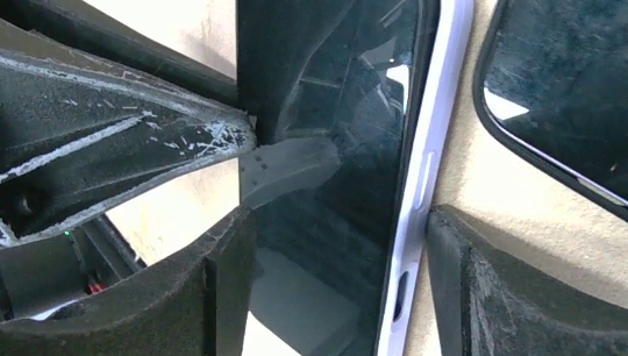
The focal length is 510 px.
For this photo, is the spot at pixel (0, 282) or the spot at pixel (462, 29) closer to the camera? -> the spot at pixel (462, 29)
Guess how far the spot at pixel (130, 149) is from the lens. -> around 160 mm
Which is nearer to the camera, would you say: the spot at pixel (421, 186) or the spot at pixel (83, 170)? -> the spot at pixel (421, 186)
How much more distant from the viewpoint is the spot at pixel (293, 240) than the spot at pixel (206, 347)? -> around 84 mm
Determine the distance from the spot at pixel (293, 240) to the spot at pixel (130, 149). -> around 62 mm
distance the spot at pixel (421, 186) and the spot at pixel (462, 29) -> around 42 mm
